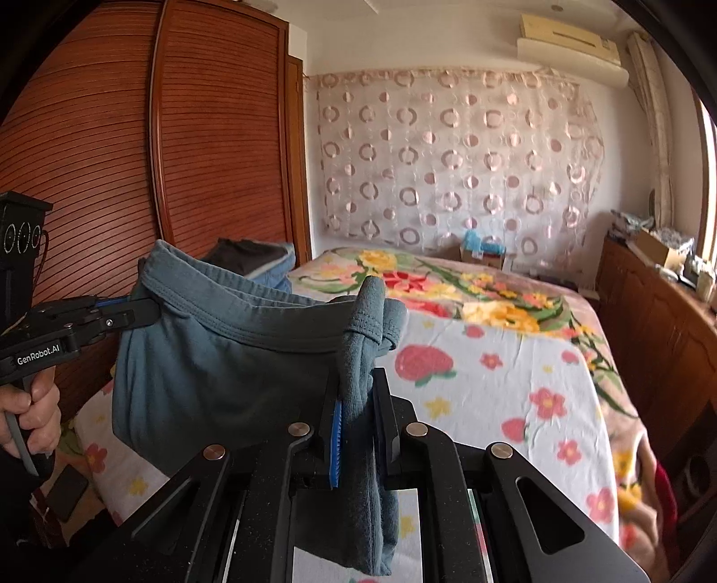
**Question:** Which is the closer of the two, the spot at pixel <559, 332> or the spot at pixel <586, 292>?
**Answer:** the spot at pixel <559, 332>

**Question:** How much distance lies between the spot at pixel <261, 275> and the spot at pixel <357, 474>, point to point?
**Answer:** 38.6 centimetres

**Question:** Where along the depth axis is the spot at pixel <261, 275>, counting from the camera?
**Answer:** 42.4 centimetres

